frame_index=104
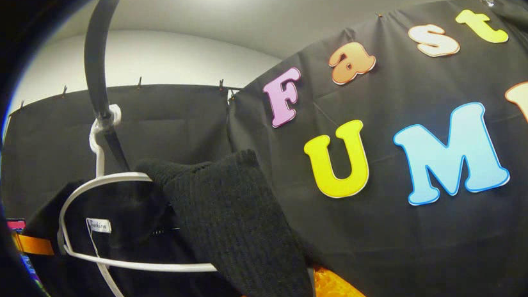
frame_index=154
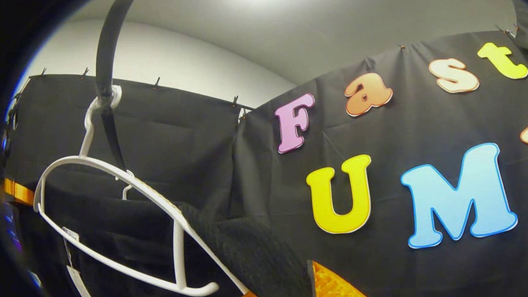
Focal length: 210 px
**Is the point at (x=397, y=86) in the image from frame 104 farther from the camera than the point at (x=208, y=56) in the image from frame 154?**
No

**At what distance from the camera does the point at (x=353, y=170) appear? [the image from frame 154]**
~66.5cm

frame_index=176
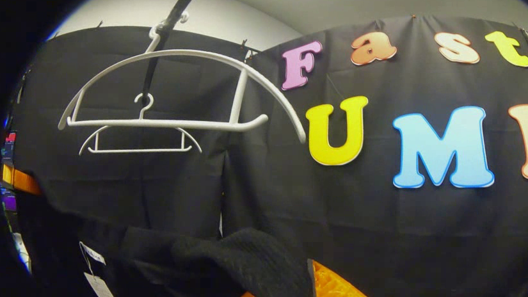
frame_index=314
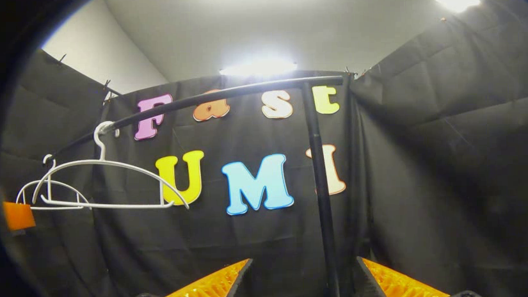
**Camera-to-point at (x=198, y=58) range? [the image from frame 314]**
~283.7cm

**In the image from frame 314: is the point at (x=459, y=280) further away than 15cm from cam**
Yes

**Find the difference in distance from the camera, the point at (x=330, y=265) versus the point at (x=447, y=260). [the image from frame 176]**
~29.6cm

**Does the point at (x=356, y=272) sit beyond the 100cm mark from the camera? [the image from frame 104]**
No

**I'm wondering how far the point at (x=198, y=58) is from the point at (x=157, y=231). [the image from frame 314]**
~287.7cm

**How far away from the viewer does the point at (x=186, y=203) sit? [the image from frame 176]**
~123.0cm

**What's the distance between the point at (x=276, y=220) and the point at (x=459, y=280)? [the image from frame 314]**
~86.1cm

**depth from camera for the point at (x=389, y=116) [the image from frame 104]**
~61.0cm

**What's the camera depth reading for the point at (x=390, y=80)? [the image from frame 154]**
~68.9cm

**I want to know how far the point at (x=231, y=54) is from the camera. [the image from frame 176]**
~127.8cm

